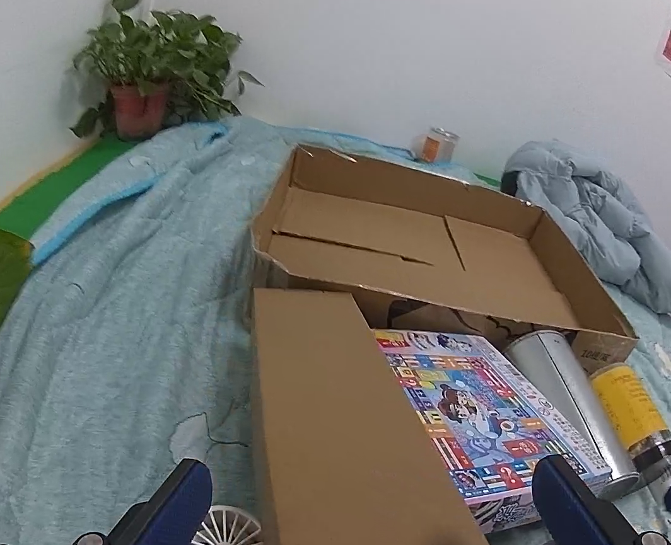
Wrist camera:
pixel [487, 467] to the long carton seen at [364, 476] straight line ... 8 cm
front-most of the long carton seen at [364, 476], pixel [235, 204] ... the long carton seen at [364, 476]
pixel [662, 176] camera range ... 112 cm
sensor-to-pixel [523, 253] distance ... 64 cm
